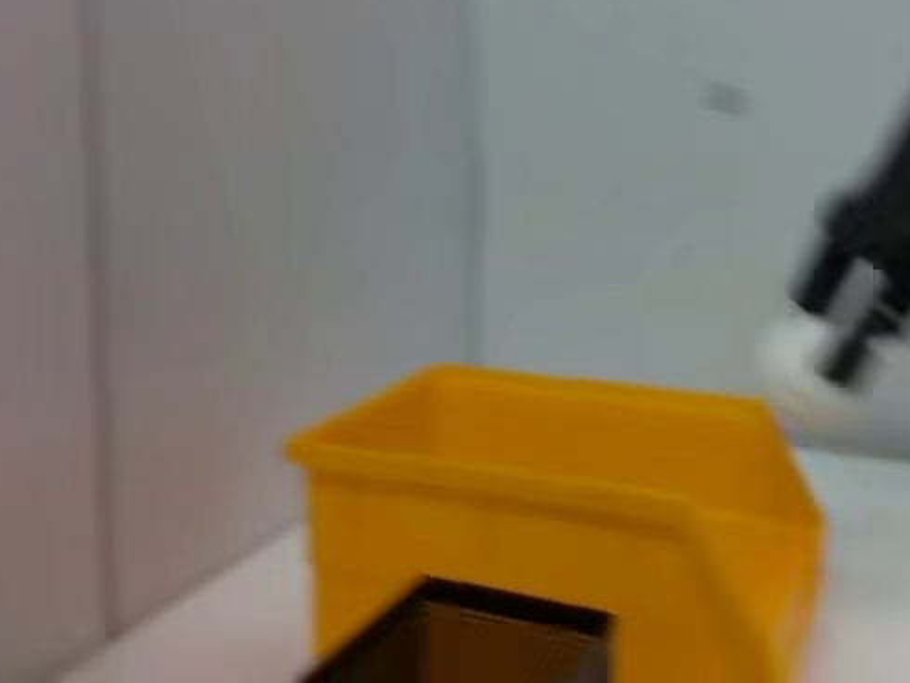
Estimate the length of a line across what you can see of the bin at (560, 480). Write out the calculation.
True size: about 23.6 cm
Edges: (308, 507), (822, 545)
Size in the image = sqrt((822 - 308)^2 + (545 - 507)^2) = 515 px
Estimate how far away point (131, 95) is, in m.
0.54
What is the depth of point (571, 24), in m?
0.86
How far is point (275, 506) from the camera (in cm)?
67.5
